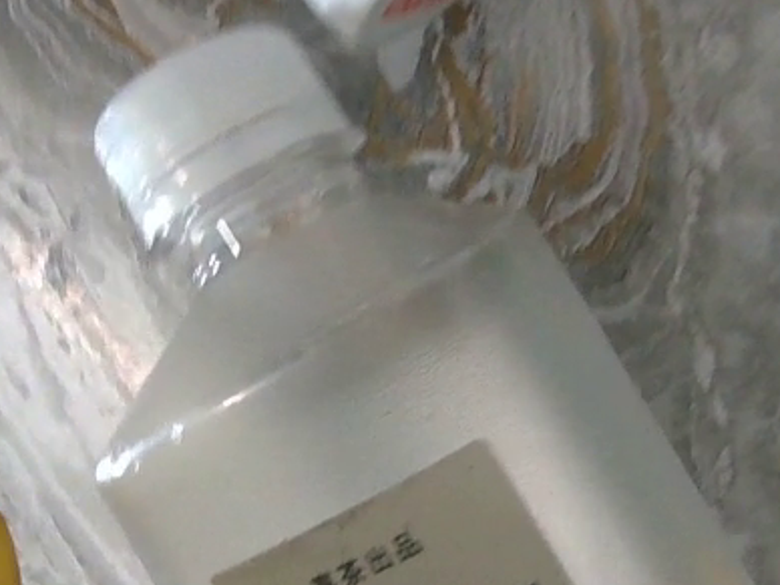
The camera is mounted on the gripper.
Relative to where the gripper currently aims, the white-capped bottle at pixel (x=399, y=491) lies 0.0 inches left and 0.8 inches up.
